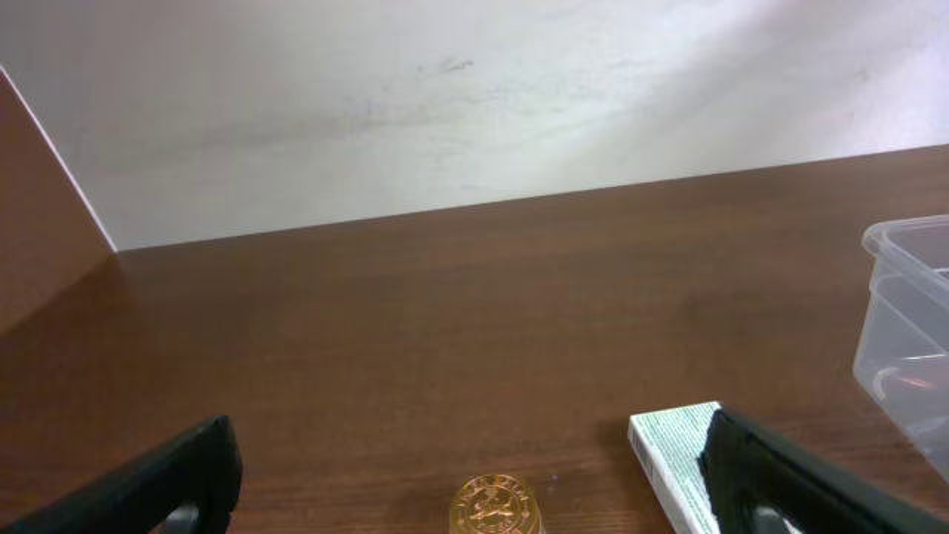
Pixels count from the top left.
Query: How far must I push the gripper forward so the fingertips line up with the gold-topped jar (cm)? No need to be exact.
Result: 7 centimeters
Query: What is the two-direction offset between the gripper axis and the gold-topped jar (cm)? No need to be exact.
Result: 1 centimeter to the right, 11 centimeters down
